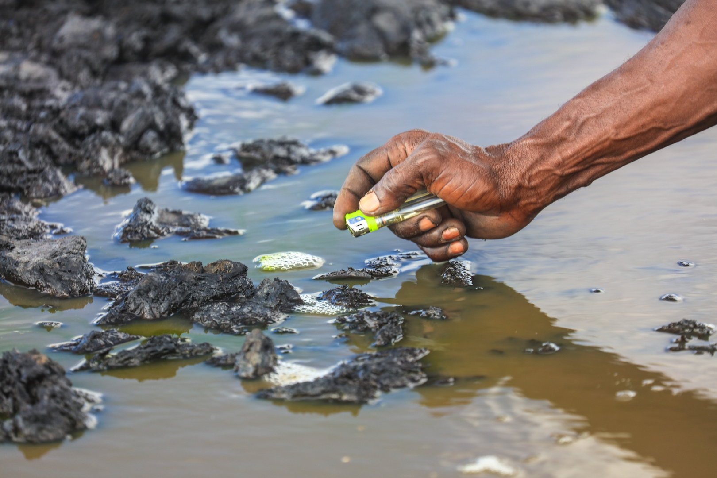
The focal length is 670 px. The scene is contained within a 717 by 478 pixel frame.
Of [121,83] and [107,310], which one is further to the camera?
[121,83]

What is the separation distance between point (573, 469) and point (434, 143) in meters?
1.16

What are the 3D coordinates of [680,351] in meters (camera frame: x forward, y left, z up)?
(1.94, -0.93, -0.32)

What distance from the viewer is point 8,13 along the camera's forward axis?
239 inches

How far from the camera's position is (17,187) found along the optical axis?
11.2 ft

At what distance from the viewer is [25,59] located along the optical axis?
511cm

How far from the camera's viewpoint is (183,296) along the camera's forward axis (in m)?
2.29

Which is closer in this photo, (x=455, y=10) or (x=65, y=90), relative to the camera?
(x=65, y=90)

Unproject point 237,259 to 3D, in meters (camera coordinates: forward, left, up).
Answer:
(2.70, 0.49, -0.08)

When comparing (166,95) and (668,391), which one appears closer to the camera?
(668,391)

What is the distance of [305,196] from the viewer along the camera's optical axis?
3.33 metres

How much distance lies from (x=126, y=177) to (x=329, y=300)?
178 centimetres

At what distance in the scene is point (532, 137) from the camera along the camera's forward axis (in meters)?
2.32

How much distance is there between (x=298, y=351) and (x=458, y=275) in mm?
727

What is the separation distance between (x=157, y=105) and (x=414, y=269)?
241 centimetres

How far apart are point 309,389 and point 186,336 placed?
0.55 m

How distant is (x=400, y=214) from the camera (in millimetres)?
2393

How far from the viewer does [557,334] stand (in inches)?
82.0

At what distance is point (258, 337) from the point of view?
6.21 ft

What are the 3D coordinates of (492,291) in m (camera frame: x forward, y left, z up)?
(2.39, -0.48, -0.18)

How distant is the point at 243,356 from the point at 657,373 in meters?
1.15

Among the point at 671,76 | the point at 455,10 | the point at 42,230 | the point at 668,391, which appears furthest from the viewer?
the point at 455,10

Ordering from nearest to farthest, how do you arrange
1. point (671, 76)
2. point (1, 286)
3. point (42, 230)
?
point (671, 76)
point (1, 286)
point (42, 230)
